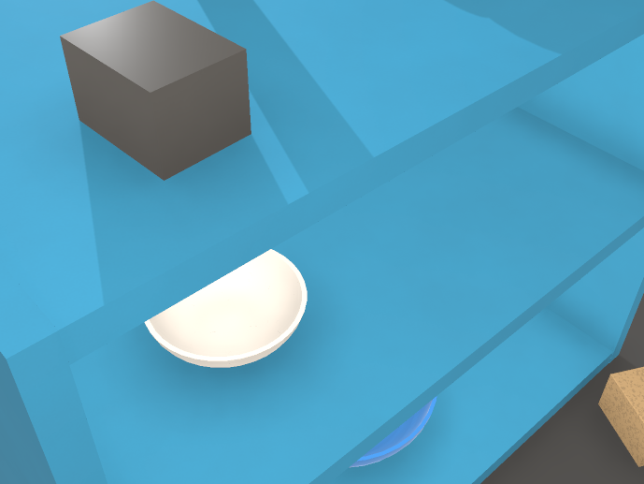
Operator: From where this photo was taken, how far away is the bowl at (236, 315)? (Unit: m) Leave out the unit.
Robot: 0.484
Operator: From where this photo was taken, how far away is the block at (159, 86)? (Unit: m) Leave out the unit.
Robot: 0.258
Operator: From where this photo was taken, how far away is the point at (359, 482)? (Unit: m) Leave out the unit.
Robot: 0.618
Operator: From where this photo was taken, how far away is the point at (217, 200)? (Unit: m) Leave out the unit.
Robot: 0.271
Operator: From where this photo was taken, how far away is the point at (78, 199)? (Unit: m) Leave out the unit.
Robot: 0.271
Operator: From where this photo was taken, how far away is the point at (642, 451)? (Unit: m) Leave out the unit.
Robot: 0.638
